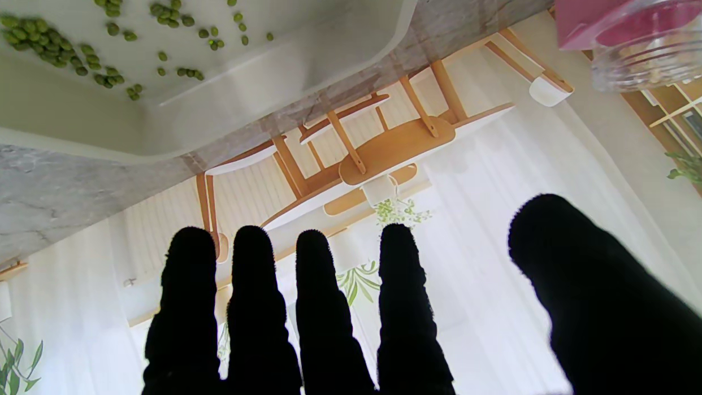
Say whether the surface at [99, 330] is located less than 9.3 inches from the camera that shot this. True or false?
false
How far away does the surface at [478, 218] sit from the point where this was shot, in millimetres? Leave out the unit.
419
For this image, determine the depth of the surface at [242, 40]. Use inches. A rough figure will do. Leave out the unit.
8
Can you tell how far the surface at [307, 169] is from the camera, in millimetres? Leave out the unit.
479
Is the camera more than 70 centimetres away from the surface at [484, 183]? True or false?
false
